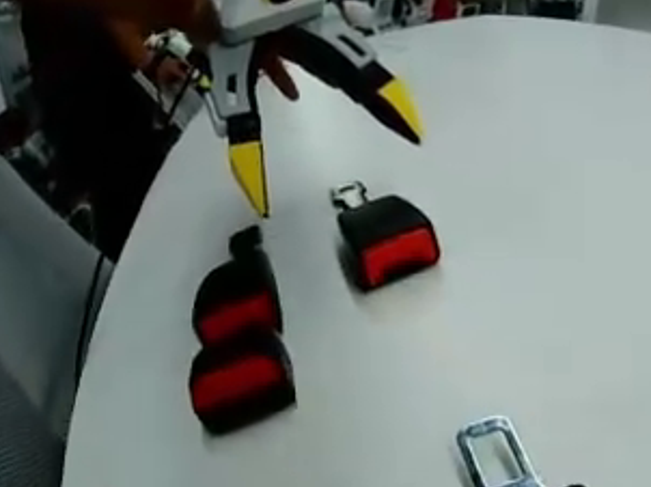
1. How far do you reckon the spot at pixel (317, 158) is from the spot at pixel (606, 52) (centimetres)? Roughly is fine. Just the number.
61
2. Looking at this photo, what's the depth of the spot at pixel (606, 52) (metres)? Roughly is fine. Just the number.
0.70
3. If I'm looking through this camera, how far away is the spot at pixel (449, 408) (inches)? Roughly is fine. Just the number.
7
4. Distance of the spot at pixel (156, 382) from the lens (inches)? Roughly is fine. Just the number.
11
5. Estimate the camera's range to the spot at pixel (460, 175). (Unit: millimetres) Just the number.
362
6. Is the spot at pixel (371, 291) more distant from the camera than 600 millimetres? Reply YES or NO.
NO
